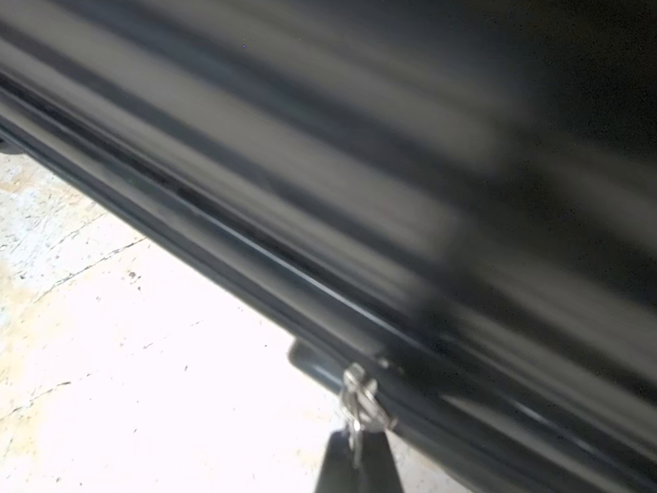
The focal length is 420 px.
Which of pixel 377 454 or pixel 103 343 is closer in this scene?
pixel 377 454

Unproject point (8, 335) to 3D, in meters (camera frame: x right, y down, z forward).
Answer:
(-0.167, 0.043, 0.228)

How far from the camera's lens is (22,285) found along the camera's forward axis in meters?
0.238

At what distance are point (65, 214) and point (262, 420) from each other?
163 mm

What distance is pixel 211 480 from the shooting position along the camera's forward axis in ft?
0.649

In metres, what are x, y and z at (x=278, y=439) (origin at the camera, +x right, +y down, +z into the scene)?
(-0.023, 0.085, 0.202)

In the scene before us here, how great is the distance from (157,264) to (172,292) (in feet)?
0.061

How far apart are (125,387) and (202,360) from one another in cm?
3.9

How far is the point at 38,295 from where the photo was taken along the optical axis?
23.5 cm

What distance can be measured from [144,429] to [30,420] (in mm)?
57

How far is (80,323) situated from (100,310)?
1.1 centimetres

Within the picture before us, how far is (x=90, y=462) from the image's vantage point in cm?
20.4

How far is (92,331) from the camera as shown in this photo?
226mm

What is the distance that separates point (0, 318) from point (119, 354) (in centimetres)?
7.1

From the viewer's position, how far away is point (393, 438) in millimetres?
197

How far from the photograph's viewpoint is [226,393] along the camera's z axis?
21.1cm

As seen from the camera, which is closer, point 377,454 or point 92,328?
point 377,454

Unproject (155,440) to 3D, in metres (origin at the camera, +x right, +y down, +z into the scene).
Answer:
(-0.082, 0.086, 0.205)

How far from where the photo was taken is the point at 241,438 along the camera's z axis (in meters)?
0.203

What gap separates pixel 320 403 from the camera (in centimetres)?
20.5
